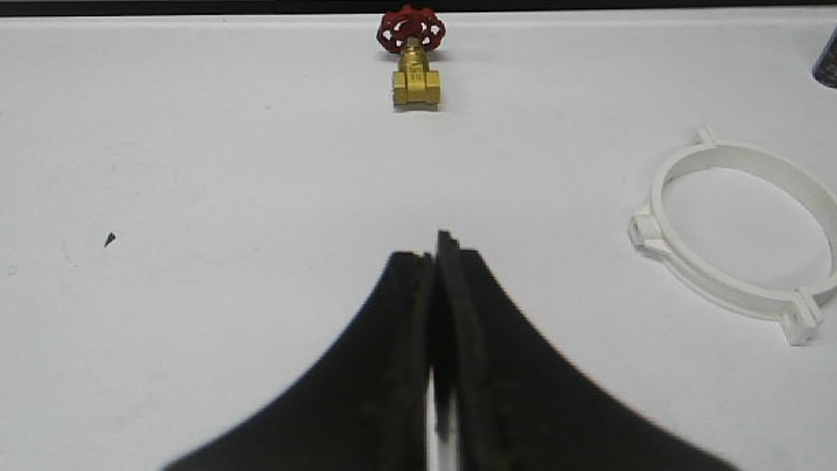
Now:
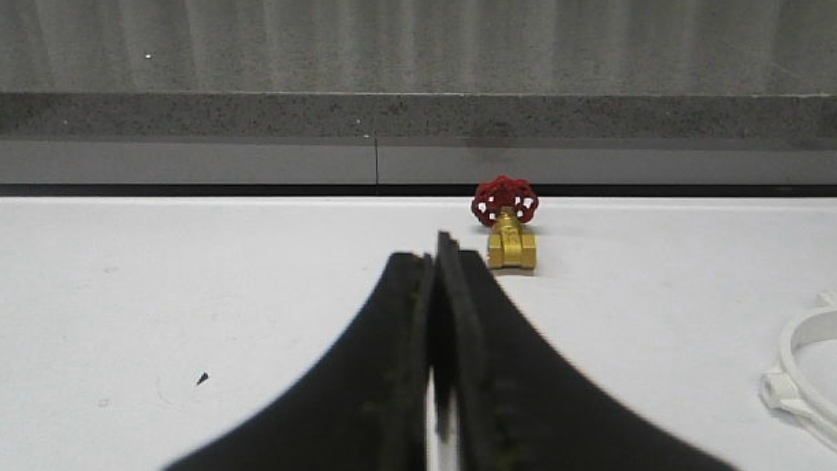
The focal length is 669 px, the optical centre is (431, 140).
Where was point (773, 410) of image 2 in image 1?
[637, 246]
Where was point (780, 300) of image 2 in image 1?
[662, 131]
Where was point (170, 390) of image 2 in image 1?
[78, 254]
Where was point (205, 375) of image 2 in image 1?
[112, 236]
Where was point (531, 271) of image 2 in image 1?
[434, 107]
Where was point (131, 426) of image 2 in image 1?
[45, 294]
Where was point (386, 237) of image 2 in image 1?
[289, 70]
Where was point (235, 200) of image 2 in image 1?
[121, 21]
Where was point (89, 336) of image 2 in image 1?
out of view
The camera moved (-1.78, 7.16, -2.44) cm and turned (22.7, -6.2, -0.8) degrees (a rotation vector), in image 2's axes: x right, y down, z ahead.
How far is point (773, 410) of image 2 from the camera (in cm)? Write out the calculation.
In image 1: (637, 246)
Lens distortion: small
Corrected for the turn = (637, 246) rotated by (-22.7, 6.2, 0.8) degrees = (759, 571)
Disparity in y = 571 - 410 = 161 px
Pixels from centre = 571 - 140 = 431 px
Depth = (focal length × move down - pixels from centre × move ahead) / disparity = (669 × 7.16 - 431 × (-2.44)) / 161 = (4790.04 - (-1051.64)) / 161 = 5841.68 / 161 = 36.3 cm
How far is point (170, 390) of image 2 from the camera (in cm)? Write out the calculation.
In image 1: (78, 254)
Lens distortion: small
Corrected for the turn = (78, 254) rotated by (-22.7, 6.2, 0.8) degrees = (116, 543)
Disparity in y = 543 - 390 = 153 px
Pixels from centre = 543 - 140 = 403 px
Depth = (focal length × move down - pixels from centre × move ahead) / disparity = (669 × 7.16 - 403 × (-2.44)) / 153 = (4790.04 - (-983.32)) / 153 = 5773.36 / 153 = 37.7 cm
